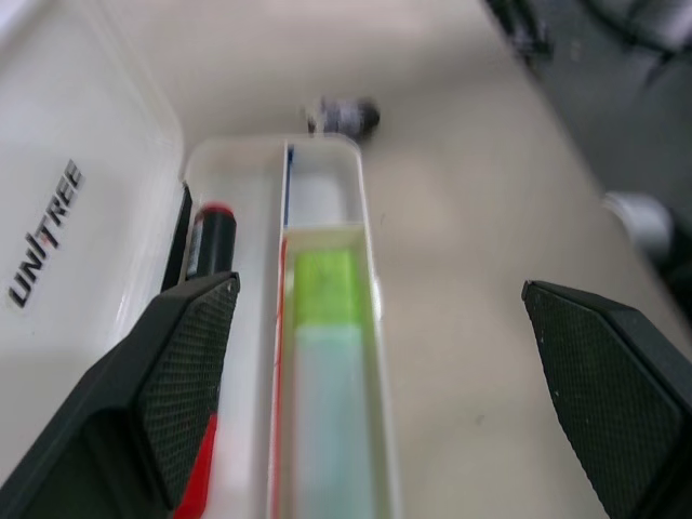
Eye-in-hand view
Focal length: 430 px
Prompt: what's the real distance the red marker at (212, 241) to the green-capped marker at (325, 368)
Use a full sentence.
Response: Measured in 3D, the distance from the red marker at (212, 241) to the green-capped marker at (325, 368) is 7.2 cm.

Prompt: what's the real distance the spot at (393, 374) to the lid at (76, 216)
Use a full sentence.
Response: Measured in 3D, the distance from the spot at (393, 374) to the lid at (76, 216) is 12.3 cm.

Prompt: what's the real distance the spot at (174, 409) to the spot at (436, 209)
Use a full sentence.
Response: Measured in 3D, the distance from the spot at (174, 409) to the spot at (436, 209) is 16.5 cm.

Prompt: what's the real distance the spot at (475, 423) to the spot at (283, 290)
Use a full sentence.
Response: Measured in 3D, the distance from the spot at (475, 423) to the spot at (283, 290) is 8.8 cm.

Prompt: what's the real distance the spot at (146, 152) to the spot at (346, 448)
Use a full sentence.
Response: Measured in 3D, the distance from the spot at (146, 152) to the spot at (346, 448) is 14.8 cm.

Prompt: The lid at (76, 216) — depth? Use a full sentence.
Response: The camera sees the lid at (76, 216) at a depth of 13.9 cm.

